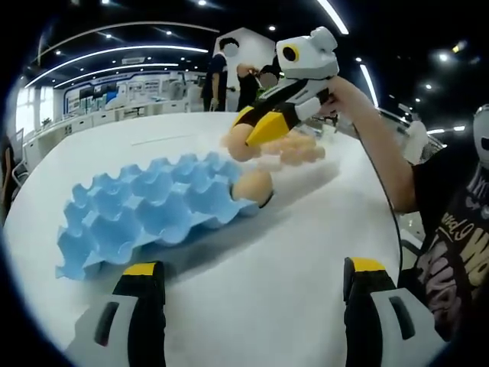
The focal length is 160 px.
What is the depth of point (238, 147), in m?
0.180
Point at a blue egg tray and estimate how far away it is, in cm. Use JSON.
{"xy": [140, 208], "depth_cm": 11.7}
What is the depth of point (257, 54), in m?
2.708
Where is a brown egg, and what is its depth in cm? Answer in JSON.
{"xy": [254, 186], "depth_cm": 16.6}
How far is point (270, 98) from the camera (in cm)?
20.4
